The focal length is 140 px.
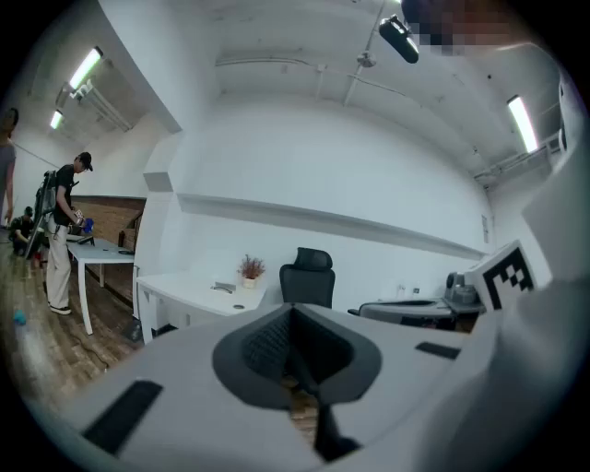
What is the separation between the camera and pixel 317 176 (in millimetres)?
1157

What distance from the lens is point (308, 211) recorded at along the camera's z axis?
3.950 feet

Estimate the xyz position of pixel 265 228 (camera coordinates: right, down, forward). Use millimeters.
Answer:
(-257, -70, 1246)

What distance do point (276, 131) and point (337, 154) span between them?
0.658 meters

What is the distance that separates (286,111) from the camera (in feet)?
4.083

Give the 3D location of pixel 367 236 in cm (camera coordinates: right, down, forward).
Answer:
(73.4, 0.6, 130.1)

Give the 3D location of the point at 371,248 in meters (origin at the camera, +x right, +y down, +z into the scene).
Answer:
(0.770, 0.127, 1.289)

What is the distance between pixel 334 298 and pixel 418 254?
3.832ft

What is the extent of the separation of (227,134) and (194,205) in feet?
2.671

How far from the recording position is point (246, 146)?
116.3cm

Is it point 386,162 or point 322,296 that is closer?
point 322,296

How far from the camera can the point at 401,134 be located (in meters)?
1.326

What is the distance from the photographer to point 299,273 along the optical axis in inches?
41.27

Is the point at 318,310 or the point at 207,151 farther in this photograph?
the point at 207,151

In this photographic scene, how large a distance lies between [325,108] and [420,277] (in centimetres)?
230.5

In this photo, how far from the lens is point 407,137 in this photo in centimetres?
132.7

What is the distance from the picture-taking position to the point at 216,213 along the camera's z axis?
1229 mm

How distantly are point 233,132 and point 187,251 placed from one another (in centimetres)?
129.5

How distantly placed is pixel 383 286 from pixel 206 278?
5.560 feet

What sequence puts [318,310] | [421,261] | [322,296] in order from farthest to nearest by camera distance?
[421,261]
[322,296]
[318,310]

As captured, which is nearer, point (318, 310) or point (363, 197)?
point (318, 310)

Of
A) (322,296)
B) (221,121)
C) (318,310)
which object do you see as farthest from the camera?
(221,121)

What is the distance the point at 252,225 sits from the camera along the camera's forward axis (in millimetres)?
1240
